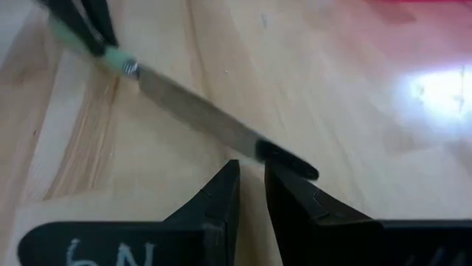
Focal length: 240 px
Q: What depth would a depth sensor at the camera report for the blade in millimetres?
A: roughly 137 millimeters
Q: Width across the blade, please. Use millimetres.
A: roughly 15 millimeters
